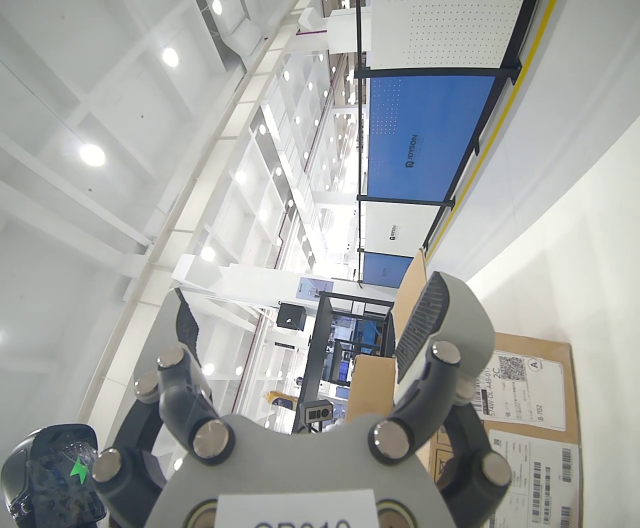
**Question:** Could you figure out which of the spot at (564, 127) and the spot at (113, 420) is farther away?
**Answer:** the spot at (113, 420)

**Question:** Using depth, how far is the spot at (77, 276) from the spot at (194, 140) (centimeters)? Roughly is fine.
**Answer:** 284 cm

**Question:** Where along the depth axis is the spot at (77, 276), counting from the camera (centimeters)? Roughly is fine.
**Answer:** 327 cm

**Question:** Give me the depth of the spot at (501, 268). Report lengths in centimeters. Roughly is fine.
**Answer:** 46 cm

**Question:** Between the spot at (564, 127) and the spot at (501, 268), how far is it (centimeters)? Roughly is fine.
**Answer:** 136 cm

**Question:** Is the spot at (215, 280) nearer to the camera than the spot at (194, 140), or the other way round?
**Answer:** the spot at (215, 280)

